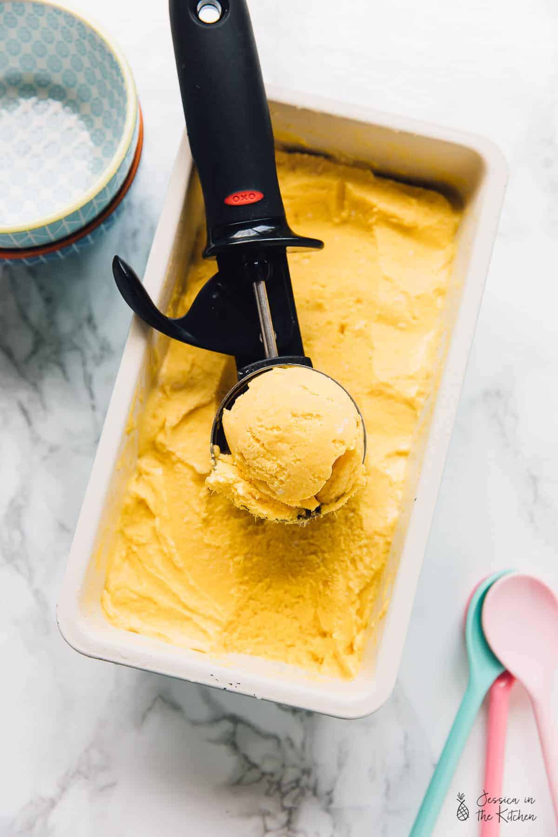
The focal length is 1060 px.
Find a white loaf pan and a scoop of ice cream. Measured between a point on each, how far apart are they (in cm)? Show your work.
White loaf pan: pixel (429, 452), depth ≈ 42.8 cm
Scoop of ice cream: pixel (291, 445), depth ≈ 41.9 cm
Difference in the image plane ≈ 5.6 cm
Depth difference = 42.8 - 41.9 = 0.9 cm
Distance = √(difference in the image plane² + depth difference²) = √(5.6² + 0.9²) = 5.7 cm
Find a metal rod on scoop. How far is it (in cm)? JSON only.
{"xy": [265, 319], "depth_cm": 43.4}
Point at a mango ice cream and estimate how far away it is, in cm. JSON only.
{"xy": [391, 388], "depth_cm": 45.6}
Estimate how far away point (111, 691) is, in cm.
48.9
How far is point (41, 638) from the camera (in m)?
0.489
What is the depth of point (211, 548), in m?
0.450
